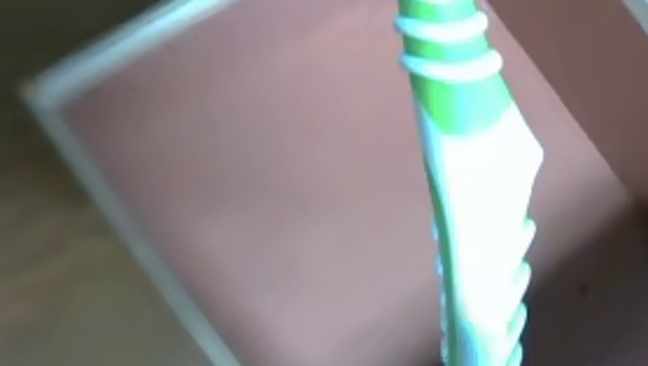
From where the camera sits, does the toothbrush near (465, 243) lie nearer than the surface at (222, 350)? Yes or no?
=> Yes
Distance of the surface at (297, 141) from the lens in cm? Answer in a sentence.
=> Looking through the camera, the surface at (297, 141) is about 33.0 centimeters away.
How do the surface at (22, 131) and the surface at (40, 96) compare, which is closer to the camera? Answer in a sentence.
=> In the comparison between the surface at (22, 131) and the surface at (40, 96), the closer to the camera is the surface at (40, 96).
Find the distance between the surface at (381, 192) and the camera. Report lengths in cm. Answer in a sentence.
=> The surface at (381, 192) has a depth from the camera of 32.8 centimeters.
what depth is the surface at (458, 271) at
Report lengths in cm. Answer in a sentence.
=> The surface at (458, 271) appears at a camera distance of 7.8 centimeters.
